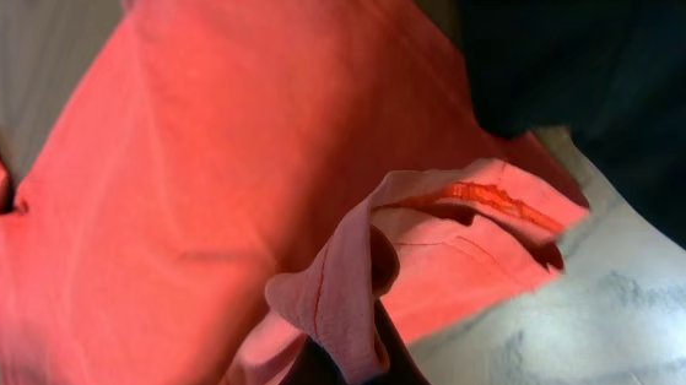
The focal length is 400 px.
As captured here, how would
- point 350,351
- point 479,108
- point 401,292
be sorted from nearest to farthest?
point 350,351 → point 479,108 → point 401,292

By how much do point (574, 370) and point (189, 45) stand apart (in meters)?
0.296

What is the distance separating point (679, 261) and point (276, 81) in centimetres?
22.1

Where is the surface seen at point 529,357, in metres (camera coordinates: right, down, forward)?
(0.098, 0.087, 0.209)

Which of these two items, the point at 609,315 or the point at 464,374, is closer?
the point at 609,315

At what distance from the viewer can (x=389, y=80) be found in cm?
20.7

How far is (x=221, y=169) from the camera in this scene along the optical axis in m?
0.279

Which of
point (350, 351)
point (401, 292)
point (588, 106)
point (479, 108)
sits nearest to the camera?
point (350, 351)

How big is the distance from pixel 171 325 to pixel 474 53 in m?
0.326

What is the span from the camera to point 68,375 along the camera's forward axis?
465mm

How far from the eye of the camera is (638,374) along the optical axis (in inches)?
7.35

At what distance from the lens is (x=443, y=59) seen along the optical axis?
0.192m

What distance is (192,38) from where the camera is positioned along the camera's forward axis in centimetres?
26.2

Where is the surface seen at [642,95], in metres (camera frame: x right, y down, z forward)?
(0.113, -0.037, 0.145)

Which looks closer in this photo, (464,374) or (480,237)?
(480,237)

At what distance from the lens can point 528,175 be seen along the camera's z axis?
17.3cm

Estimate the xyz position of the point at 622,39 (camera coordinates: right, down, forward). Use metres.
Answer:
(0.100, -0.055, 0.138)

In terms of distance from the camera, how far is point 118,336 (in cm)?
39.4

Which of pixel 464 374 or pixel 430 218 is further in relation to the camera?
pixel 464 374

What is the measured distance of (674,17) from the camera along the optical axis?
13.6 cm

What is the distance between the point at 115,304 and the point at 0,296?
0.790 feet

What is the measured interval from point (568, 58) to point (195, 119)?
0.755 feet

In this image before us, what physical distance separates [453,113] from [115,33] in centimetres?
25.8
